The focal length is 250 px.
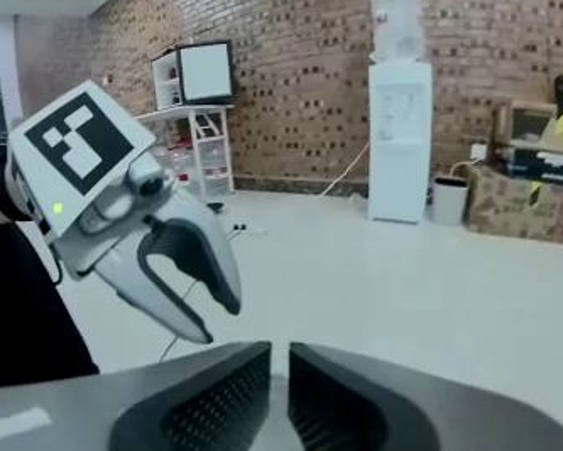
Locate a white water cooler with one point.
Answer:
(401,125)

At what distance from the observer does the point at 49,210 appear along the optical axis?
11.6cm

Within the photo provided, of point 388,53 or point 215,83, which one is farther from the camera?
point 215,83

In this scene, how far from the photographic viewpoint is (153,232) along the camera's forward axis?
197 mm

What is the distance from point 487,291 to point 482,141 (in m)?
1.045

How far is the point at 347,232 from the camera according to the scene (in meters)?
1.294

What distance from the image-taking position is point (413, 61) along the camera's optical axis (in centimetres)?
101.3

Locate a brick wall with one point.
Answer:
[501, 16]

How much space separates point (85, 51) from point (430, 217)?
15.042 ft

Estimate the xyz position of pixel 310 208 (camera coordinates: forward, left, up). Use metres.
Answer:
(1.661, -0.189, 0.111)

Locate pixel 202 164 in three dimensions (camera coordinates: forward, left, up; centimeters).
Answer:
(196.2, 63.8, 48.8)

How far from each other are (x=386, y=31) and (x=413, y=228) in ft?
3.367

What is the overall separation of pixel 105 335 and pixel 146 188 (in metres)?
0.816

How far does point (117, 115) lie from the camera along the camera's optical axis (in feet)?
0.503

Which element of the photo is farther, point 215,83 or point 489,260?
point 215,83

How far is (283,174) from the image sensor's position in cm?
205.2

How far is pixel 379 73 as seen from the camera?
108.1cm

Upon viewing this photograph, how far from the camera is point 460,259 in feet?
3.130

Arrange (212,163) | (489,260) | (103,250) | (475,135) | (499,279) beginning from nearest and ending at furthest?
(103,250) → (499,279) → (489,260) → (475,135) → (212,163)
